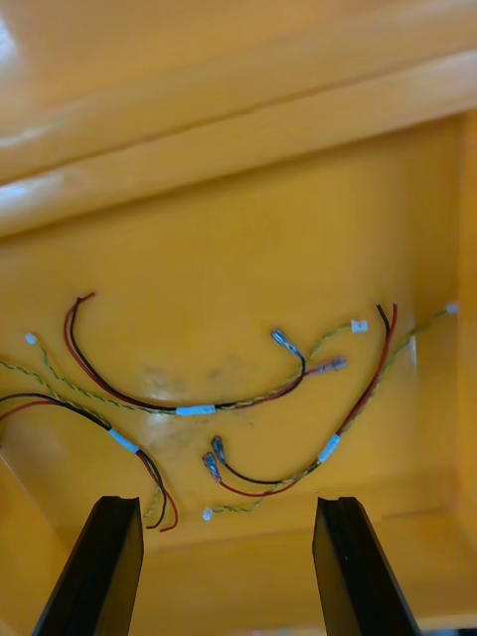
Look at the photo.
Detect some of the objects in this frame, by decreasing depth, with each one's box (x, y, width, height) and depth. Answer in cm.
wire harness: [204, 303, 254, 218], 25.8 cm
wire harness: [0, 392, 178, 141], 23.9 cm
wire harness: [40, 292, 312, 124], 23.7 cm
yellow plastic bin: [0, 0, 477, 636], 17.7 cm

